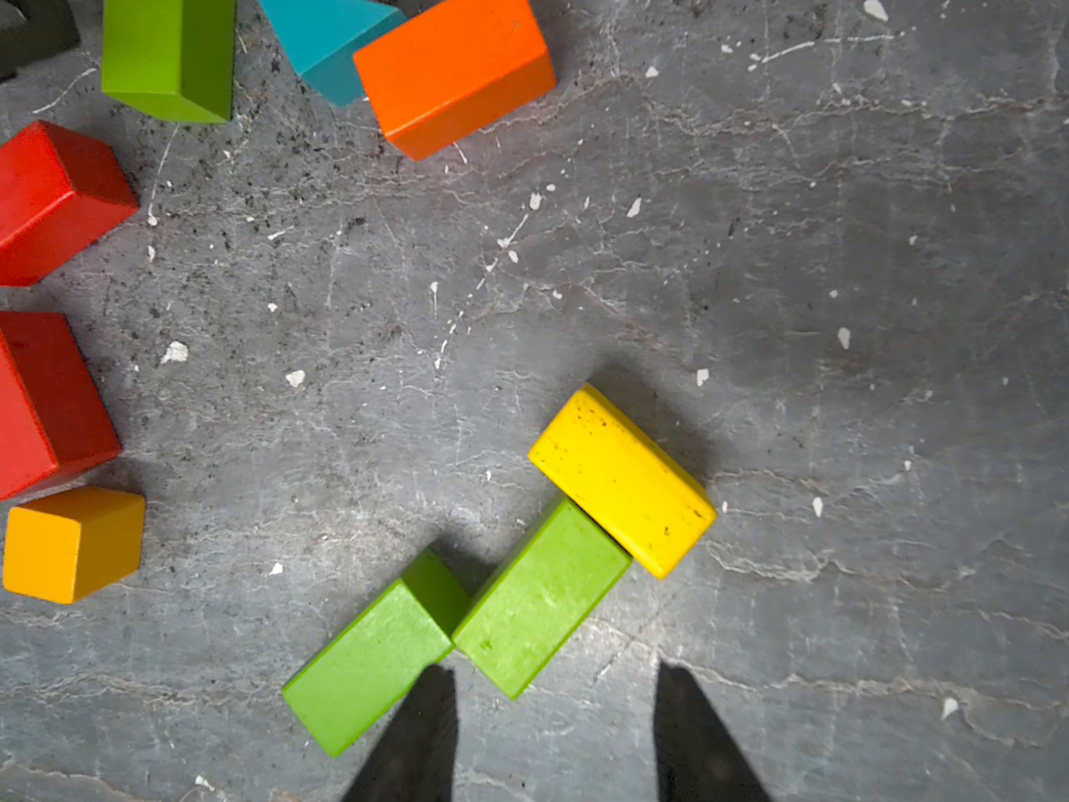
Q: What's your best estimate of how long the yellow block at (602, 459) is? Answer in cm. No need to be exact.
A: A ruler laid along the yellow block at (602, 459) would read about 6 centimetres.
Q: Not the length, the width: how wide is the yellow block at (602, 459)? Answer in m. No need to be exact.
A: Width-wise, the yellow block at (602, 459) comes in at 0.03 metres.
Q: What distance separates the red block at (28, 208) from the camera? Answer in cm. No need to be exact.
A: The distance from the camera to the red block at (28, 208) is 21 centimetres.
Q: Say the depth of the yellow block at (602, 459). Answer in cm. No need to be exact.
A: The distance from the camera to the yellow block at (602, 459) is 19 centimetres.
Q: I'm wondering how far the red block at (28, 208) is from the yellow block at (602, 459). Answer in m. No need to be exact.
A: The distance from the yellow block at (602, 459) to the red block at (28, 208) is 0.22 metres.
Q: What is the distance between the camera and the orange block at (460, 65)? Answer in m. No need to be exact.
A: The camera sees the orange block at (460, 65) at a depth of 0.19 metres.
